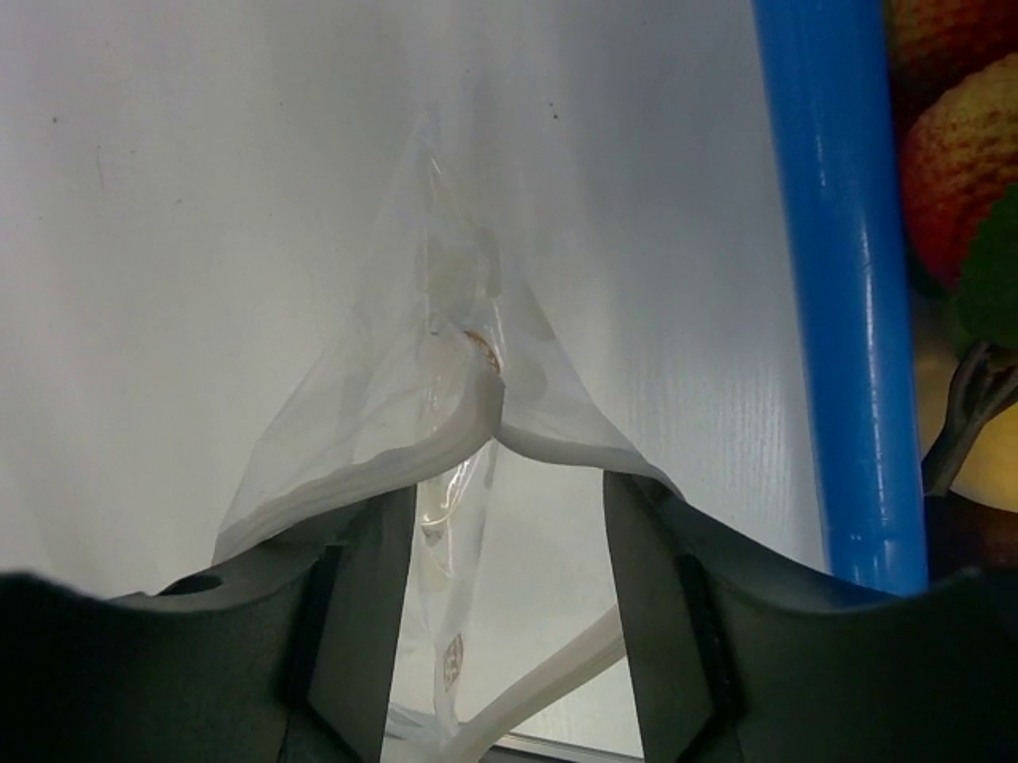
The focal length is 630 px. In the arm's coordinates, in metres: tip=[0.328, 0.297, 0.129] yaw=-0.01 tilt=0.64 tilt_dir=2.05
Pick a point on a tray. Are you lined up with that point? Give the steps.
Tray: pixel (835, 288)
Spot straight below the gripper: (606, 349)
Gap right in the image ≈ 0.064 m
Gap up in the image ≈ 0.047 m
Image right, in the arm's axes = (cos(yaw), sin(yaw)) = (cos(-0.01), sin(-0.01)) = (1.000, -0.010)
Image up, in the arm's axes = (-sin(yaw), cos(yaw)) = (0.010, 1.000)
Move = gap right × image right + gap up × image up = 0.064 × (1.000, -0.010) + 0.047 × (0.010, 1.000) = (0.064, 0.046) m
Target = tip + move = (0.328, 0.297) + (0.064, 0.046) = (0.392, 0.343) m
Distance to move = √(0.064² + 0.046²) = 0.079 m
Lined up (within 0.02 m)? 0.079 ≥ 0.02, so no
